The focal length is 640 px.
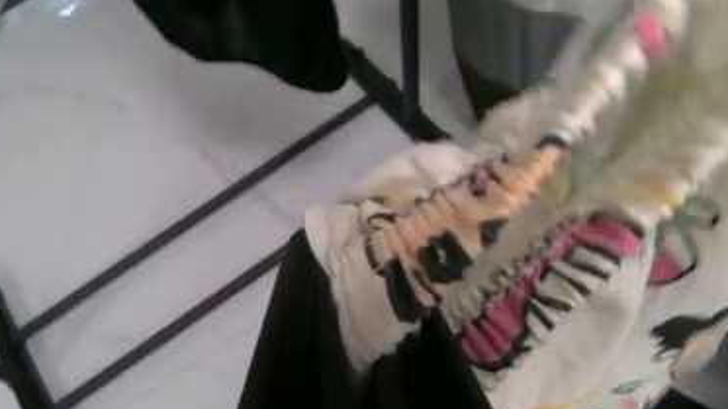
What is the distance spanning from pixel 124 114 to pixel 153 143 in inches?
3.87

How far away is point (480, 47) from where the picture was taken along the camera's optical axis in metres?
0.81

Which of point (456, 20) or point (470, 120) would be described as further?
point (470, 120)

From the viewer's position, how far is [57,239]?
0.98 meters

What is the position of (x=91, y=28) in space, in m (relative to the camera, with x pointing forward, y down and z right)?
(1.228, -0.349, -0.540)

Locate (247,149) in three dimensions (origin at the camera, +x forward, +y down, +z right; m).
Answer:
(1.041, -0.089, -0.193)

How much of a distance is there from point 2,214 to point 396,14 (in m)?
0.77

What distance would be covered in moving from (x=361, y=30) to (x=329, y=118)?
19.6 cm

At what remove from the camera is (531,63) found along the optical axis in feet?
2.56

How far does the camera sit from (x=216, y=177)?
3.337ft

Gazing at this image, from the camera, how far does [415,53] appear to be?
884mm

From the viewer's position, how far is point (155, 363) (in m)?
0.86

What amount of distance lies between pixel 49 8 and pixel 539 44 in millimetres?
1012

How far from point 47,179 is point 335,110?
1.665 feet

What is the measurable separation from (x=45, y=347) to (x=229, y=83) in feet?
1.77

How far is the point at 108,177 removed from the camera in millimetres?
1036

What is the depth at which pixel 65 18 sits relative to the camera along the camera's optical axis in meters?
1.25

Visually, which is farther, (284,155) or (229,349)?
(284,155)

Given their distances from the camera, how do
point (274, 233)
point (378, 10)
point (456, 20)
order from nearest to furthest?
point (456, 20) → point (274, 233) → point (378, 10)

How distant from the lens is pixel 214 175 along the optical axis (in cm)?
102.0

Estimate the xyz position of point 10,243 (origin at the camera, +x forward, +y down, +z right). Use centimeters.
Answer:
(98.3, 6.3, -58.2)

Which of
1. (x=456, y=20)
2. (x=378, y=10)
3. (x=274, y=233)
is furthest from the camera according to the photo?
(x=378, y=10)
